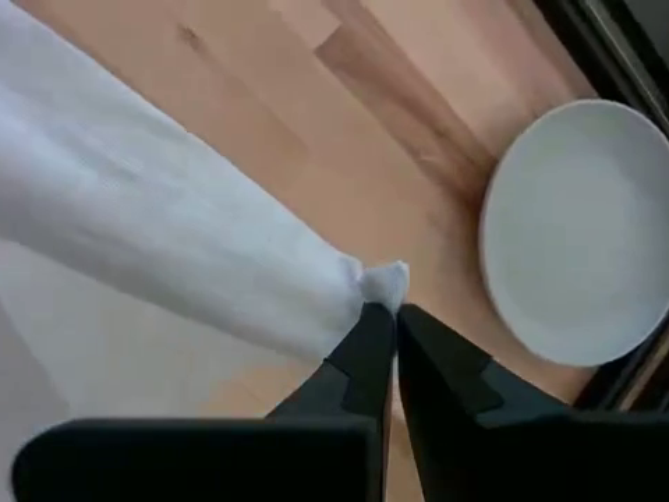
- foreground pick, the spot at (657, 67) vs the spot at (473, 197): the spot at (473, 197)
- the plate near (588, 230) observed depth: 0.346 meters
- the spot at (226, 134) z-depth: 0.274 meters
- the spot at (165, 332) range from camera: 0.274 meters
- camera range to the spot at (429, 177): 0.311 meters
